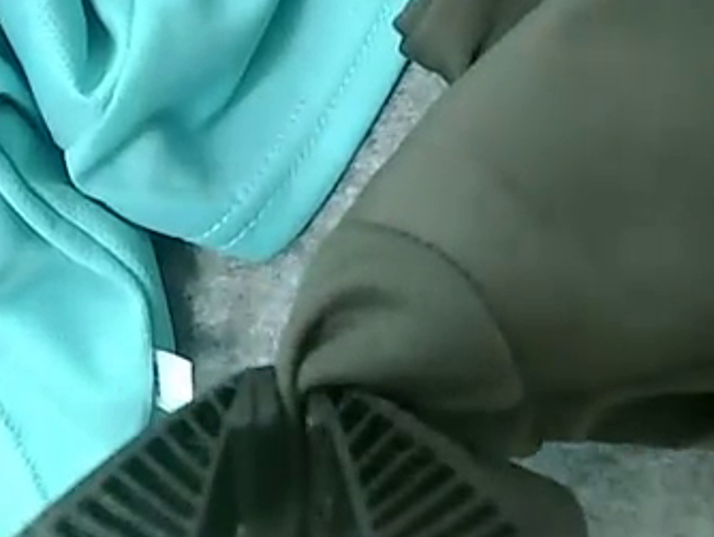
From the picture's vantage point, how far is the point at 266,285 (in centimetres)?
21.9

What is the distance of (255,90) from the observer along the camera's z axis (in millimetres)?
211

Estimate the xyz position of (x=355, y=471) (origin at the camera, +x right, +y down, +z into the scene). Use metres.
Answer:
(0.000, 0.023, 0.108)

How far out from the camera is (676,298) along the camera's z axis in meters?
0.163

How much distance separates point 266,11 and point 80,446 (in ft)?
0.345

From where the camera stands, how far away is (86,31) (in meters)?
0.191

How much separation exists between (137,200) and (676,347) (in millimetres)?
112

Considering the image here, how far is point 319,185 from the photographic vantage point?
213mm

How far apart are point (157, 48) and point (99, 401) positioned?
0.078 m

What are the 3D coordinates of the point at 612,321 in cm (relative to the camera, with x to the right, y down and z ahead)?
(4.2, 0.9, 16.1)

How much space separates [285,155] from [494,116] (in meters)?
0.065

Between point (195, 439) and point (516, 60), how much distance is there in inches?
3.30

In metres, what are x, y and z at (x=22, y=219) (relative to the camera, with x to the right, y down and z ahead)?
(-0.073, -0.011, 0.209)

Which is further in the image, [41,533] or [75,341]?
[75,341]

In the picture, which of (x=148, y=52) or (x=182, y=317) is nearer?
(x=148, y=52)

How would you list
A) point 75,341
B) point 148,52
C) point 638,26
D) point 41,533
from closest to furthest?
1. point 41,533
2. point 638,26
3. point 148,52
4. point 75,341

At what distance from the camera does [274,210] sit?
0.696ft

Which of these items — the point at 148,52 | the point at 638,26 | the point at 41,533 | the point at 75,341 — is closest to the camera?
the point at 41,533

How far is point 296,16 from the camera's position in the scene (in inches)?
8.27

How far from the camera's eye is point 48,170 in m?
0.202

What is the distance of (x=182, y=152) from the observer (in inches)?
8.09

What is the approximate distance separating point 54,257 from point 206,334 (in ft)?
0.124
